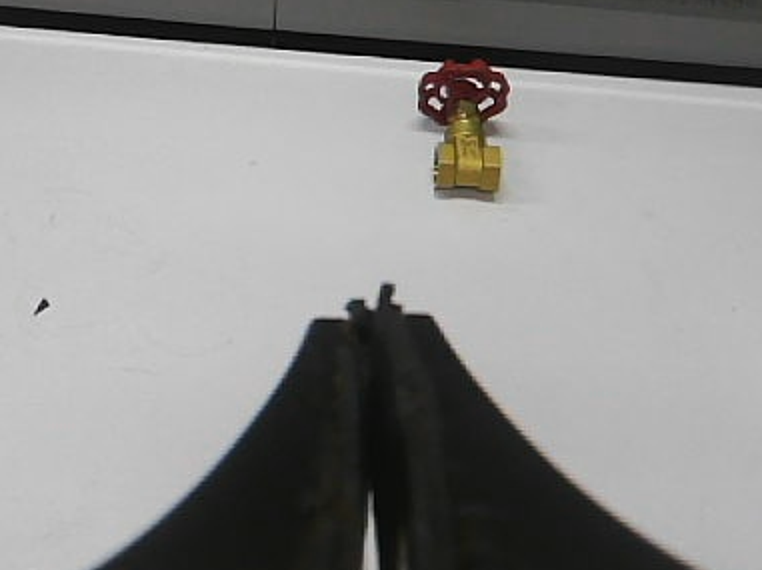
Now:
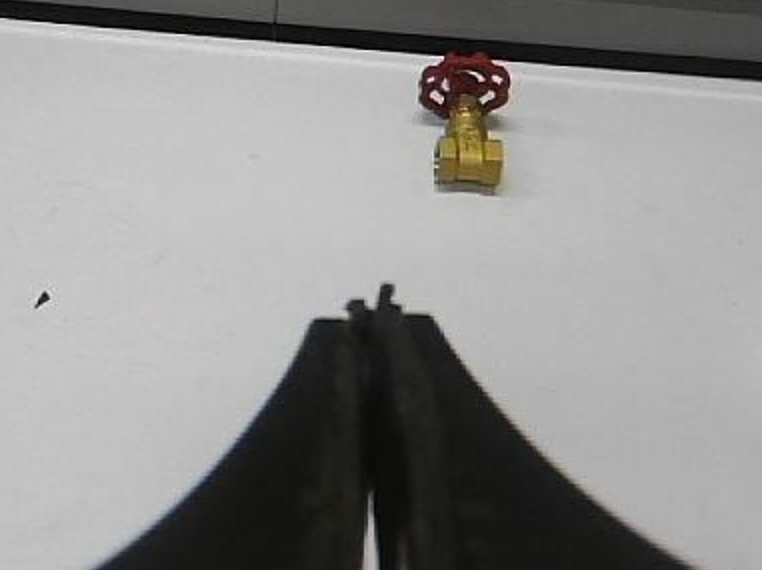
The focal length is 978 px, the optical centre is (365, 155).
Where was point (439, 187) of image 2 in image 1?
[437, 193]
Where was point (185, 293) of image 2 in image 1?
[184, 299]
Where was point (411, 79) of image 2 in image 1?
[409, 85]
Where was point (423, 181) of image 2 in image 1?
[421, 187]
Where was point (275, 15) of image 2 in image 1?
[273, 22]
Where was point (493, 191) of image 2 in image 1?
[491, 197]
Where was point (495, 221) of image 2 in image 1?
[493, 226]
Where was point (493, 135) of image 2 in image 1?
[491, 141]
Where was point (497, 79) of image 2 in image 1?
[495, 85]
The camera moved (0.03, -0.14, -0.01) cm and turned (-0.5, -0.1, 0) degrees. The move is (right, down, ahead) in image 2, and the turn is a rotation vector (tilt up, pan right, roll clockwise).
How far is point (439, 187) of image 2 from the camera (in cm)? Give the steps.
Same point in image 1: (437, 193)
Lens distortion: small
With the camera's turn undone = (437, 193) rotated by (0.5, 0.1, 0) degrees = (439, 184)
Parallax in y = 184 - 187 = -3 px, too small to triangulate
Depth ≈ 52.3 cm
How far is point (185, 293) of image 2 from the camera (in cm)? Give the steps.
Same point in image 1: (184, 299)
Lens distortion: small
With the camera's turn undone = (184, 299) rotated by (0.5, 0.1, 0) degrees = (186, 290)
Parallax in y = 290 - 293 = -3 px, too small to triangulate
Depth ≈ 44.7 cm
